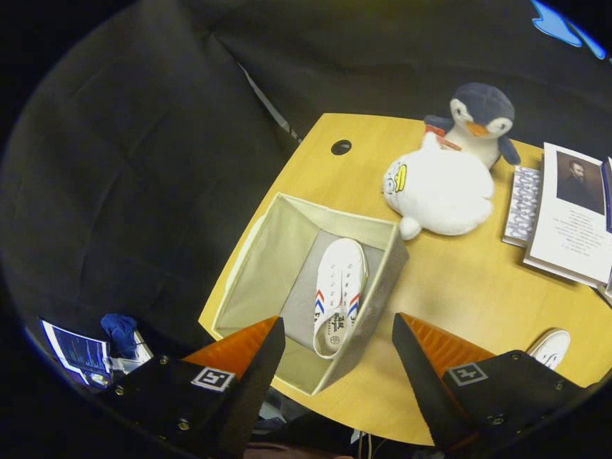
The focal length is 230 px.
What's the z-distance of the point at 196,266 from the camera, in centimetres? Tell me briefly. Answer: The camera sees the point at 196,266 at a depth of 102.1cm.
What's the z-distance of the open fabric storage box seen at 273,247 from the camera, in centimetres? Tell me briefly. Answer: The camera sees the open fabric storage box seen at 273,247 at a depth of 38.2cm.
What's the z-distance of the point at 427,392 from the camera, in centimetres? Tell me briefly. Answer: The camera sees the point at 427,392 at a depth of 6.6cm.
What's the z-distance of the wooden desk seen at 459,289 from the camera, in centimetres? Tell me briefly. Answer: The camera sees the wooden desk seen at 459,289 at a depth of 32.1cm.
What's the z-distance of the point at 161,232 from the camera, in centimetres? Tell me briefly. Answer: The camera sees the point at 161,232 at a depth of 83.7cm.
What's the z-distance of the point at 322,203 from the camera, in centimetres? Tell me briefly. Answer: The camera sees the point at 322,203 at a depth of 54.5cm.
